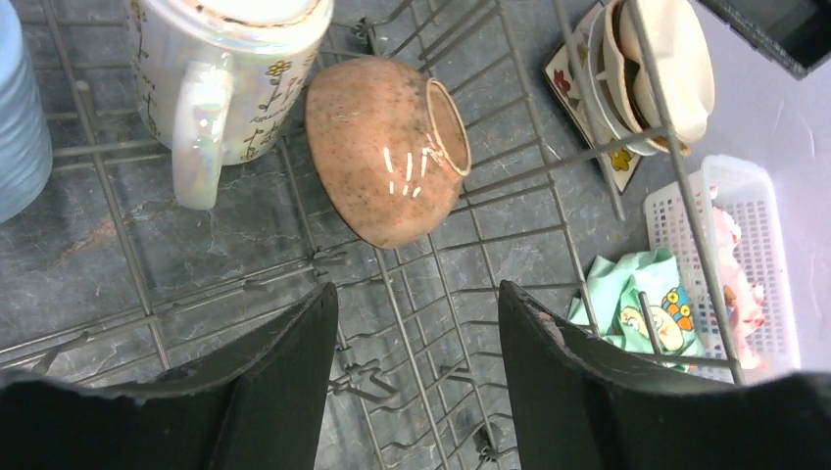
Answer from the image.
Question: Would it be false to say the light-blue mug at pixel x=24, y=131 is to the left of the white flowered mug at pixel x=223, y=51 from the camera's view? Return JSON.
Answer: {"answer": "no"}

Question: Imagine looking back at the camera from the far side of the scene. Would the light-blue mug at pixel x=24, y=131 be on your right or left compared to the white flowered mug at pixel x=223, y=51? Return JSON.
Answer: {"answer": "right"}

